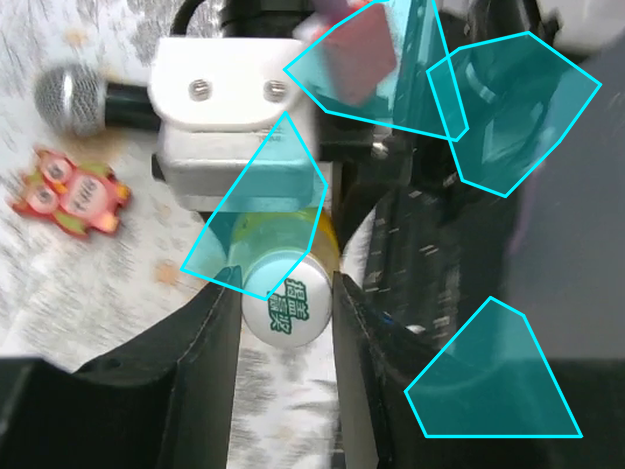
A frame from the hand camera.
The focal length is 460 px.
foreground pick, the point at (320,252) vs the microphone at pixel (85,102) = the point at (320,252)
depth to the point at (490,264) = 42.7cm
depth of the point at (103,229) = 31.4cm
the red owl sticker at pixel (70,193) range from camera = 31.1cm
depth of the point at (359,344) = 9.0cm
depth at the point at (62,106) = 29.7cm
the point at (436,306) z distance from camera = 40.3cm
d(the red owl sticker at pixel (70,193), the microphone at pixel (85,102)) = 6.4cm
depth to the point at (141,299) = 32.8cm
